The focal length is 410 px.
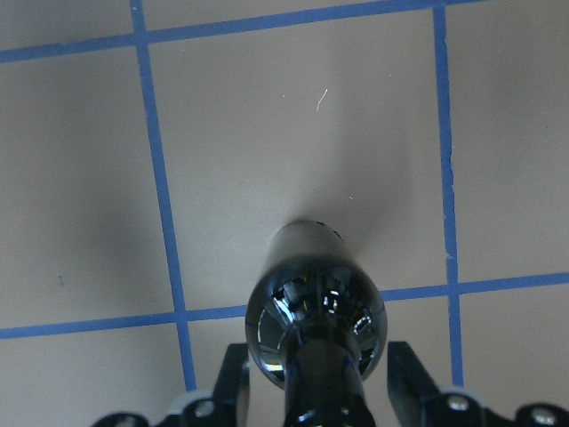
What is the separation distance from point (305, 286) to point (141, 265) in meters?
0.218

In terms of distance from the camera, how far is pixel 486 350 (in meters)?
0.365

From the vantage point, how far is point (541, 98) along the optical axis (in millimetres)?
335

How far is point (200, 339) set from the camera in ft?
1.214

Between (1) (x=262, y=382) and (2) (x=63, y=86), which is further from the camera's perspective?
(2) (x=63, y=86)

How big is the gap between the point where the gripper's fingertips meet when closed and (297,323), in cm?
2.5

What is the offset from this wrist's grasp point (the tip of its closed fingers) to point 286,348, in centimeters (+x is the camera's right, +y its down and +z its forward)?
(-1.2, -0.4, 0.8)

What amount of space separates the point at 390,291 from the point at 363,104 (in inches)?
6.38

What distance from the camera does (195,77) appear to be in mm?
339

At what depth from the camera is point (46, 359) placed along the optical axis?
0.376m

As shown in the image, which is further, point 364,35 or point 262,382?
point 364,35

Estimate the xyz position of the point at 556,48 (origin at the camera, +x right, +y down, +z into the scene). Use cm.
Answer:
(21.5, -13.1, 32.9)

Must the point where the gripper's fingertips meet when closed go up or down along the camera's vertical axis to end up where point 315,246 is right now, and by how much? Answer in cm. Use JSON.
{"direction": "up", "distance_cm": 4.0}

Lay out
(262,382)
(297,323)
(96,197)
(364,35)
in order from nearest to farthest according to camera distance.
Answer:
(262,382) → (297,323) → (364,35) → (96,197)

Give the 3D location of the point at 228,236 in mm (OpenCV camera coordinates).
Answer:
(-53, 22, 356)

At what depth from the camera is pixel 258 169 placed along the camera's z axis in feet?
1.142

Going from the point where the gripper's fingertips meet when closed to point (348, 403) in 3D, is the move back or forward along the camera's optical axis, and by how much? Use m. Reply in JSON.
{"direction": "back", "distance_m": 0.040}

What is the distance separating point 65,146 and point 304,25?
0.225 m

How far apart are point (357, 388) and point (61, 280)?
32.5 centimetres

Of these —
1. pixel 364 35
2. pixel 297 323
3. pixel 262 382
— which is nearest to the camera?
pixel 262 382

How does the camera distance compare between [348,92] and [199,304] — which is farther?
[199,304]

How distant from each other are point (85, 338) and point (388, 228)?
289 millimetres

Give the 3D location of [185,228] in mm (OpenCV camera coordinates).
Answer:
(-91, 15, 356)

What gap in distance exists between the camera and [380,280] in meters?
0.359

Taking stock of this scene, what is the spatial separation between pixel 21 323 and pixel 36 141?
0.165m

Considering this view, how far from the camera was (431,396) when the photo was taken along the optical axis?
0.113m

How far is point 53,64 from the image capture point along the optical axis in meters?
0.340
